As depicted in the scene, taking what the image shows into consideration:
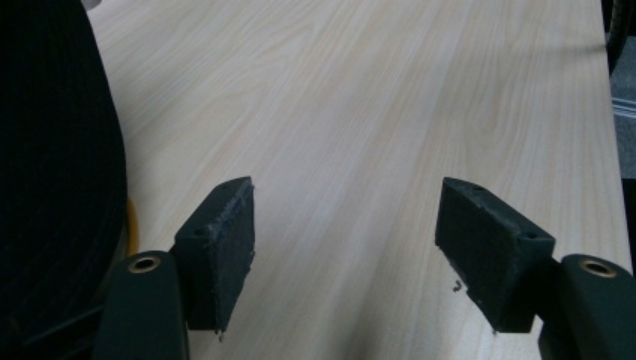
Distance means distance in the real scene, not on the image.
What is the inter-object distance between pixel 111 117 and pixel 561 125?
271 mm

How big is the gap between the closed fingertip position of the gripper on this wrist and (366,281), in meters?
0.059

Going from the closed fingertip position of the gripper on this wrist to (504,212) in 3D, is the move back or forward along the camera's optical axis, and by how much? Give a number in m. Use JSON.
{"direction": "back", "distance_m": 0.037}

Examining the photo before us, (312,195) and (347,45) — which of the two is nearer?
(312,195)

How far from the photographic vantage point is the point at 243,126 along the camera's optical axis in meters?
0.225

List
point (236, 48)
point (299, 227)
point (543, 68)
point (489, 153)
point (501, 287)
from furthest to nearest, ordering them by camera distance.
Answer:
point (236, 48) → point (543, 68) → point (489, 153) → point (299, 227) → point (501, 287)

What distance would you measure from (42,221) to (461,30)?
0.315 metres

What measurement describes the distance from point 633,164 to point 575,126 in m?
1.257

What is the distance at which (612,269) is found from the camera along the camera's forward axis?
0.063 meters

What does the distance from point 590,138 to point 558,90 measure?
0.157 feet

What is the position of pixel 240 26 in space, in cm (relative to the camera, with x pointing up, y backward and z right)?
(14.8, -31.2, -7.5)

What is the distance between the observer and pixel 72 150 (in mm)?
136

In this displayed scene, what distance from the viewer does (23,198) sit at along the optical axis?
0.364 feet

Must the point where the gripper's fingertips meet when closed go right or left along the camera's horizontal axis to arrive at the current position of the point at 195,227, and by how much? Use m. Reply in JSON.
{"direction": "left", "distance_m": 0.038}

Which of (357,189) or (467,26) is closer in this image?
(357,189)

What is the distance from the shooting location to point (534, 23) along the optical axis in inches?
11.16

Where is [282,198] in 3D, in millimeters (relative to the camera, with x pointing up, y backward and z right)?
(-11, -186, -20)

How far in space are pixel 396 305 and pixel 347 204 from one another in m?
0.058

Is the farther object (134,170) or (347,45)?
(347,45)

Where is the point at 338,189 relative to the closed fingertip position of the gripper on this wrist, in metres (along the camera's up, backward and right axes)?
(0.002, -0.074, 0.002)

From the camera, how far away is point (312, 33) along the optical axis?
29.5cm

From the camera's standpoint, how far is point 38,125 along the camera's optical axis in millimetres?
121

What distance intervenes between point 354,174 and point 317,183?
2.3 centimetres

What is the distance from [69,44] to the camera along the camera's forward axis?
0.516ft

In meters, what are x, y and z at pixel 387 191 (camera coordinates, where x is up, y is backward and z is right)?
(-0.006, -0.185, 0.039)

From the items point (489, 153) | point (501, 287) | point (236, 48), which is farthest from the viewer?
point (236, 48)

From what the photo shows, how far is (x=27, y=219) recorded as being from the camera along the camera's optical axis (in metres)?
0.111
